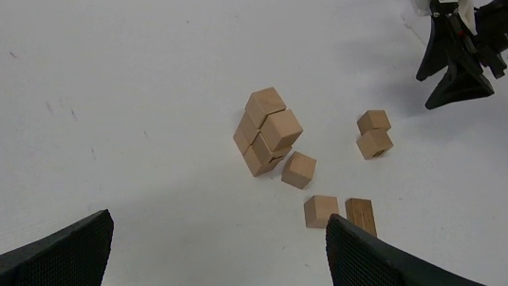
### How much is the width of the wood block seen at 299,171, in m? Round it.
It's about 0.04 m across.

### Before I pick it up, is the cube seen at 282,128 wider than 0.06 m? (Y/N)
N

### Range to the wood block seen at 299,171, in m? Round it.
0.44 m from the camera.

